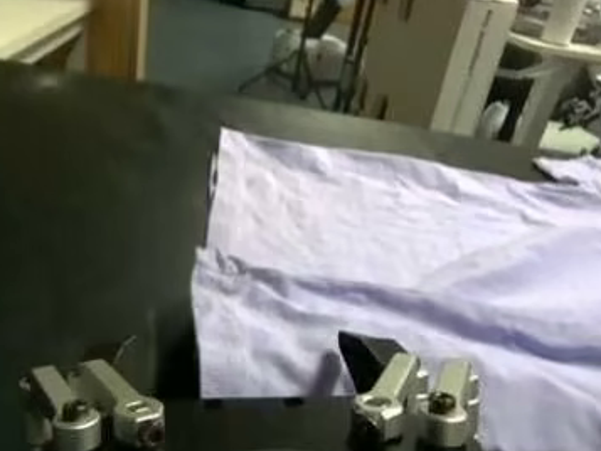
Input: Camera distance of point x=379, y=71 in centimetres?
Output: 179.6
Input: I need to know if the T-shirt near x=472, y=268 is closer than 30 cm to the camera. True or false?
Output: false
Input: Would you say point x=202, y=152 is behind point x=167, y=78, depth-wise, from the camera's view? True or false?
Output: false
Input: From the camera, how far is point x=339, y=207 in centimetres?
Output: 41.9
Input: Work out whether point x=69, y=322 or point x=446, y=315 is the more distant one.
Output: point x=446, y=315
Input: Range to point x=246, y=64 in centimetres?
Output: 396.8
